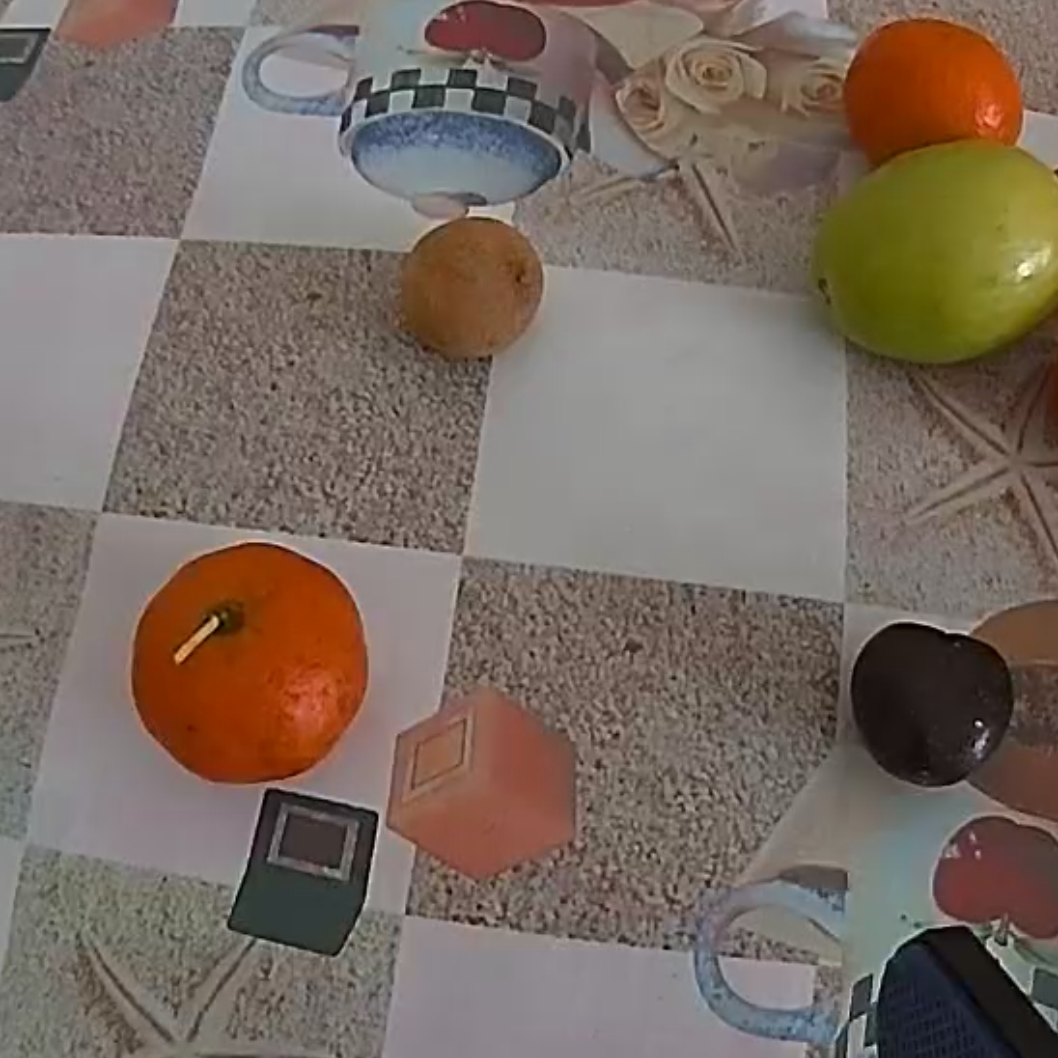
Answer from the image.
[request] In a y-up frame laid over the photo, is the y component of the offset vector from the green fruit at (950, 251) toward the orange fruit at (253, 636) negative or positive?
[reply] negative
[request] In which direction, rightward or leftward from the camera, would a sideways sweep of the green fruit at (950, 251) bring it into contact with the orange fruit at (253, 636)?
[reply] leftward
[request] If one person said the small round brown fruit at (468, 286) is left of the green fruit at (950, 251) and another said the green fruit at (950, 251) is left of the small round brown fruit at (468, 286), which claim would be wrong, the second claim or the first claim?
[reply] the second claim
[request] Is the left half of the image free of the orange fruit at (253, 636)?
[reply] no
